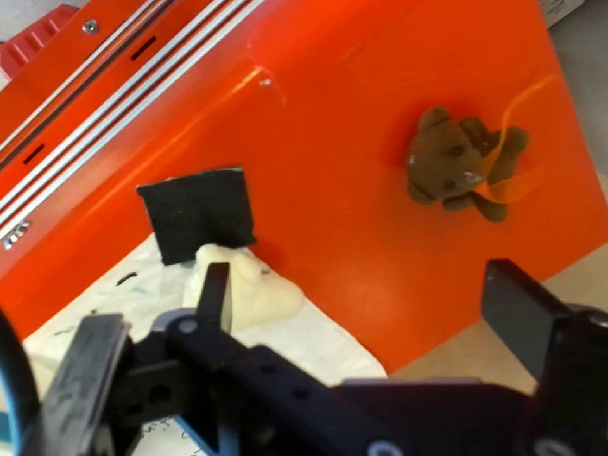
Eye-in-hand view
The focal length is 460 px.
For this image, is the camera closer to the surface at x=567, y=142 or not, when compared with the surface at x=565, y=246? yes
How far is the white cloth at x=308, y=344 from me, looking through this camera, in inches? 12.0
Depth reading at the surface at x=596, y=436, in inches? 2.9
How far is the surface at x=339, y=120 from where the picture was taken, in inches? 8.8
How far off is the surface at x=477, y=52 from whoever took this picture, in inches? 8.7
